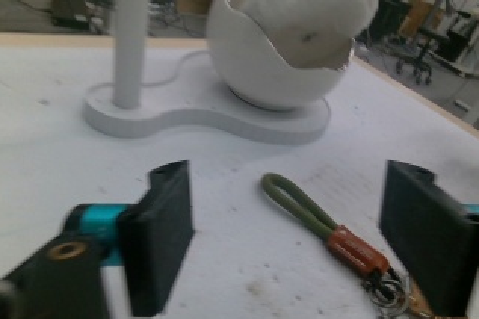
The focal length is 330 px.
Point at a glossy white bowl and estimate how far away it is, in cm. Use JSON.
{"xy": [278, 86], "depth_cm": 27.5}
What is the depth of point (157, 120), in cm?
25.3
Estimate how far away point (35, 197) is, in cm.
17.9
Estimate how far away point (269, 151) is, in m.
0.285
